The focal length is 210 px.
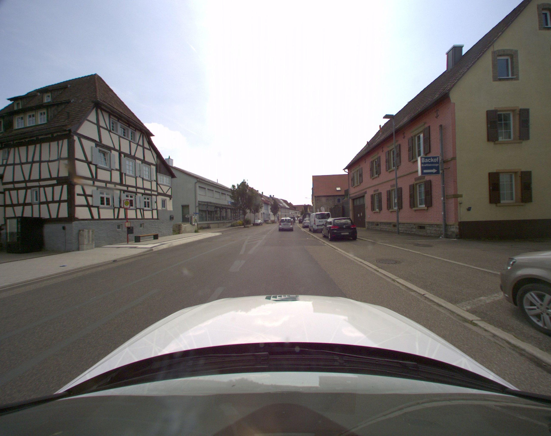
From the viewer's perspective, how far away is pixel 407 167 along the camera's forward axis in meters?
14.1

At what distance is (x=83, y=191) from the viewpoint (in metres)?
12.0

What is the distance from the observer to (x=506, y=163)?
10.3 m

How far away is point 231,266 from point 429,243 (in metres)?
9.43

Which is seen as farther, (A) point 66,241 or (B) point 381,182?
(B) point 381,182

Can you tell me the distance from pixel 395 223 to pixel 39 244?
890 inches

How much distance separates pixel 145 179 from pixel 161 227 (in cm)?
461

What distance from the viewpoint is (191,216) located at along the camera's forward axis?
86.4 ft

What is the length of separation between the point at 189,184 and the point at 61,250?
2277cm

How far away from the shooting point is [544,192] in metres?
10.3

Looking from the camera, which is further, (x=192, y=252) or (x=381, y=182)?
(x=381, y=182)

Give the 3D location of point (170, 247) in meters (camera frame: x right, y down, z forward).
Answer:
(-6.94, 1.93, 13.12)

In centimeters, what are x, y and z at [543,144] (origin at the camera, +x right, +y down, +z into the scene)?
(1319, -355, 1028)

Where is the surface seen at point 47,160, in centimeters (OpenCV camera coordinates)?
(-1330, -318, 1184)

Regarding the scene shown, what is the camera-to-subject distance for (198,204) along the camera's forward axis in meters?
33.1

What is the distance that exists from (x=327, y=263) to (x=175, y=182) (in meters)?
32.9

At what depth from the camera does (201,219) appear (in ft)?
115

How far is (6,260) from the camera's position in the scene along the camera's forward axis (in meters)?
8.71

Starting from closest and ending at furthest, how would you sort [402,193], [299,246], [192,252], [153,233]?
[192,252] < [299,246] < [402,193] < [153,233]

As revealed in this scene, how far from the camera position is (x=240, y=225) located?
45868 millimetres

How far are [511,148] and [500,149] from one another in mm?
503

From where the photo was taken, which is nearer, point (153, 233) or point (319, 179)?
point (153, 233)

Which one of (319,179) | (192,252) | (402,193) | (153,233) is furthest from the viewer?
(319,179)
